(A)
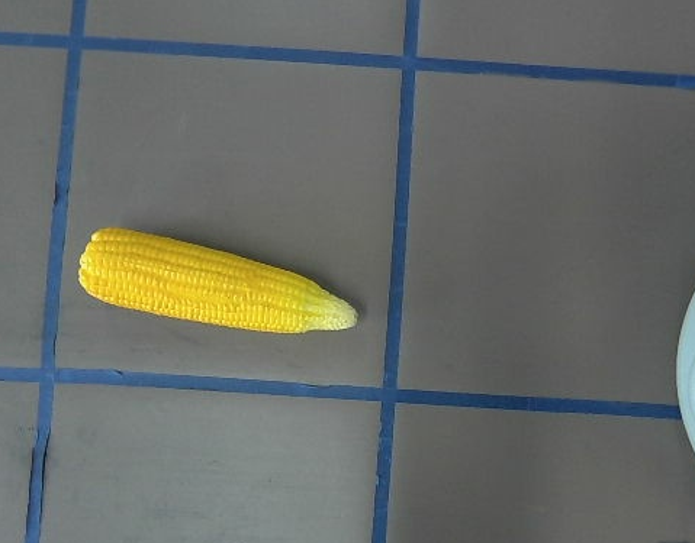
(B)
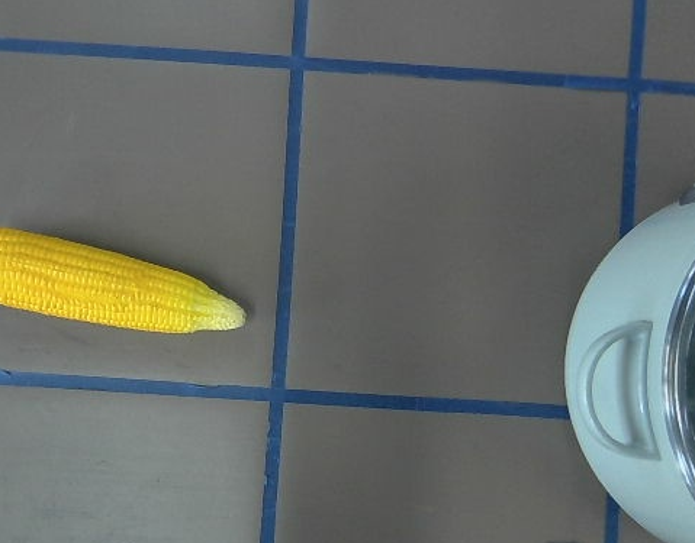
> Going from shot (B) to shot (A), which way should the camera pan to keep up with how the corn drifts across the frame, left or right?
right
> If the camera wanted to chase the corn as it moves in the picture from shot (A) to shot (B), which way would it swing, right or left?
left
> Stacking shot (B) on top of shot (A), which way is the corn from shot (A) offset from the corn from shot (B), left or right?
right
